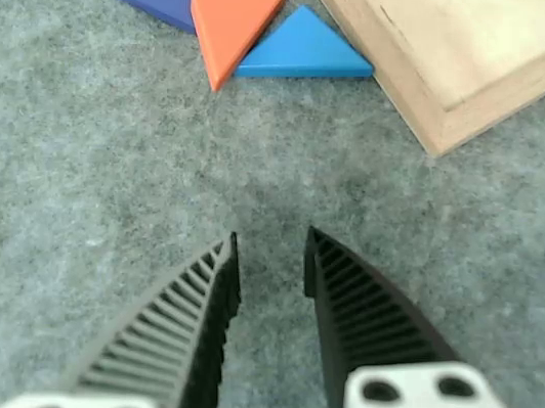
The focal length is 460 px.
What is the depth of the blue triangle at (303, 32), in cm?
16.2
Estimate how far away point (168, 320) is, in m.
0.095
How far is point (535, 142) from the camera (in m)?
0.154
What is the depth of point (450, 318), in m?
0.142
